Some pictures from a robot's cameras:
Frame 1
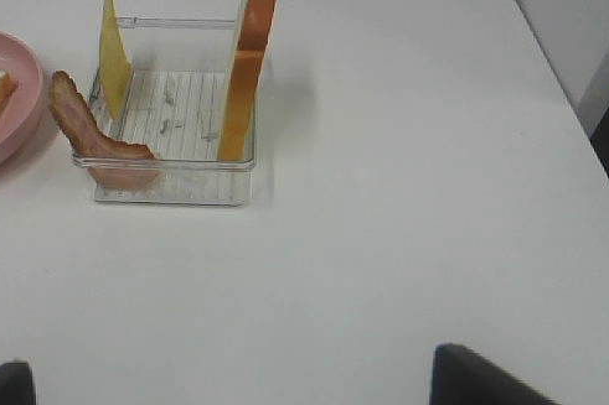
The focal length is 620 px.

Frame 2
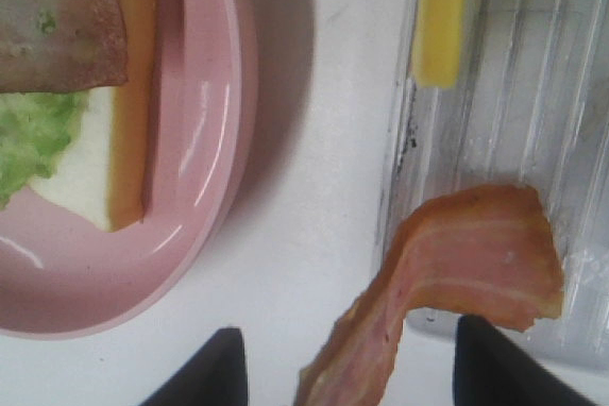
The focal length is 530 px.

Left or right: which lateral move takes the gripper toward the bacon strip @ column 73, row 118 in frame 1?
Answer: left
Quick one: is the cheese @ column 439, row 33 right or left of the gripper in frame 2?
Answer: right
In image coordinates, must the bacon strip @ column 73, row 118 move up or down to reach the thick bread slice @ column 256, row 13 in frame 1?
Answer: up
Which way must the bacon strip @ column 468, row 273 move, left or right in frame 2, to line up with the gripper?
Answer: left
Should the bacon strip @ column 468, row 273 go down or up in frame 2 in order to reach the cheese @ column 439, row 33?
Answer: up
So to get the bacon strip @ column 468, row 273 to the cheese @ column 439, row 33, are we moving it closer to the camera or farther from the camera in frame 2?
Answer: closer
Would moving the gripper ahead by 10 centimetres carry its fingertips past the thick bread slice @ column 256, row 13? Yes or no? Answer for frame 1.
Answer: no
